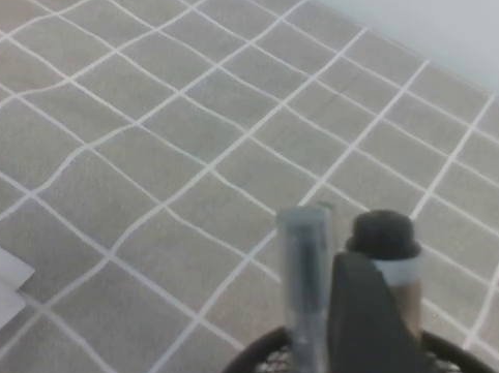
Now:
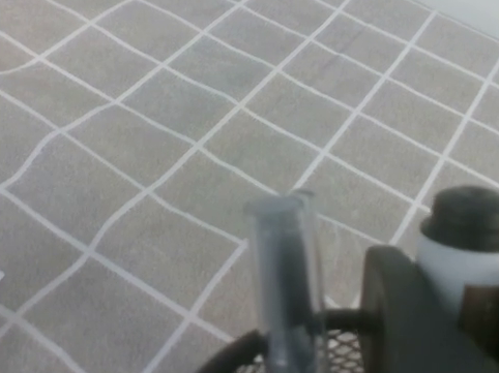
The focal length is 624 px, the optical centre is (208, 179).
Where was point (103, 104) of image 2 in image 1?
[125, 125]
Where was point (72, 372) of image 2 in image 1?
[93, 360]
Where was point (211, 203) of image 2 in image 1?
[220, 219]
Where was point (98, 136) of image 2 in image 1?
[120, 154]
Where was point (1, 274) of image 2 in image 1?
[32, 270]
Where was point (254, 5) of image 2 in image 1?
[263, 44]
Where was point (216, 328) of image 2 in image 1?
[221, 330]
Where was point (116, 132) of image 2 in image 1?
[136, 151]
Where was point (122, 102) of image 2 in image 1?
[142, 124]
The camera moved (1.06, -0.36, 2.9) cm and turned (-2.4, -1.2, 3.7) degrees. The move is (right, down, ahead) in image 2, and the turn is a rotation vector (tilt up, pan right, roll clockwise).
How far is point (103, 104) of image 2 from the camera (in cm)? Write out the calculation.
Same point in image 1: (125, 125)
Lens distortion: small
Corrected for the turn = (125, 125) rotated by (2.4, 1.2, -3.7) degrees = (134, 104)
Shift in x = 134 − 103 = 31 px
Pixels from centre = 134 − 208 = -74 px
Depth = (focal length × move right − pixels from centre × move ahead) ÷ shift = (624 × 1.06 − (-74) × 2.9) ÷ 31 = (661.44 − (-214.6)) ÷ 31 = 876.04 ÷ 31 = 28.3 cm
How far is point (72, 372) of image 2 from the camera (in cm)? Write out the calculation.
Same point in image 1: (93, 360)
Lens distortion: small
Corrected for the turn = (93, 360) rotated by (2.4, 1.2, -3.7) degrees = (119, 338)
Shift in x = 119 − 72 = 47 px
Pixels from centre = 119 − 208 = -89 px
Depth = (focal length × move right − pixels from centre × move ahead) ÷ shift = (624 × 1.06 − (-89) × 2.9) ÷ 47 = (661.44 − (-258.1)) ÷ 47 = 919.54 ÷ 47 = 19.6 cm
